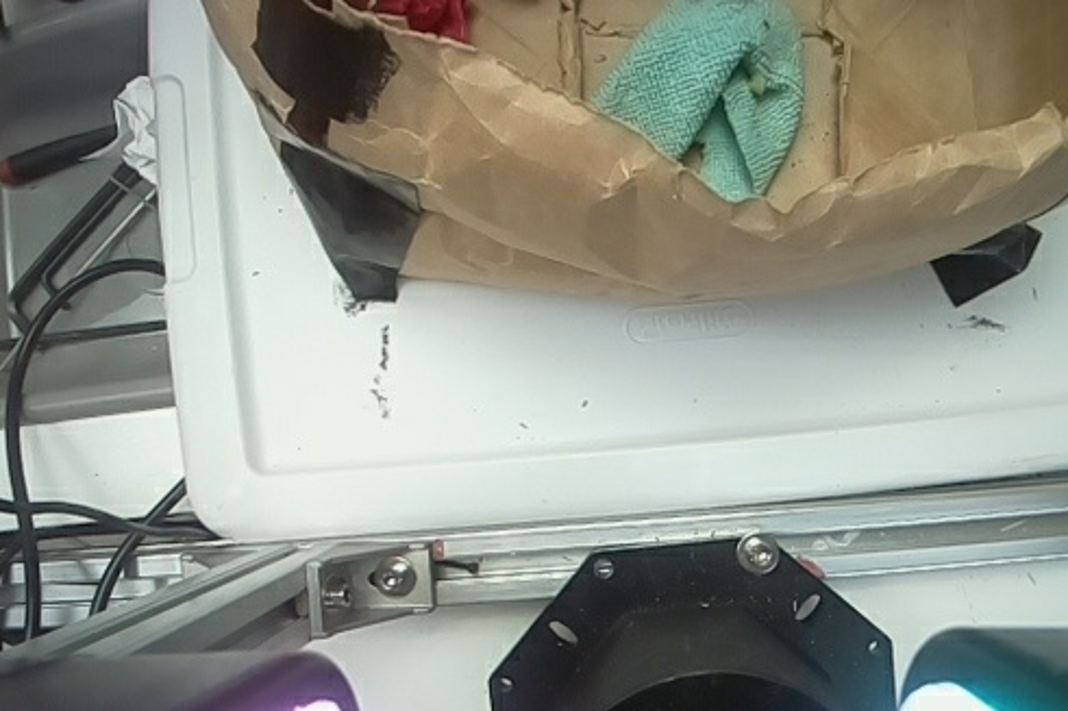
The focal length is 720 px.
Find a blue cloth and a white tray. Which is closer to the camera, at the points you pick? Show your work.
Blue cloth: pixel (718, 77), depth ≈ 25.4 cm
White tray: pixel (664, 394), depth ≈ 28.9 cm
Compare the depths: 25.4 < 28.9
Answer: blue cloth
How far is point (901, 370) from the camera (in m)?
0.285
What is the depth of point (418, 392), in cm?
29.5
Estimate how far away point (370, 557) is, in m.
0.289
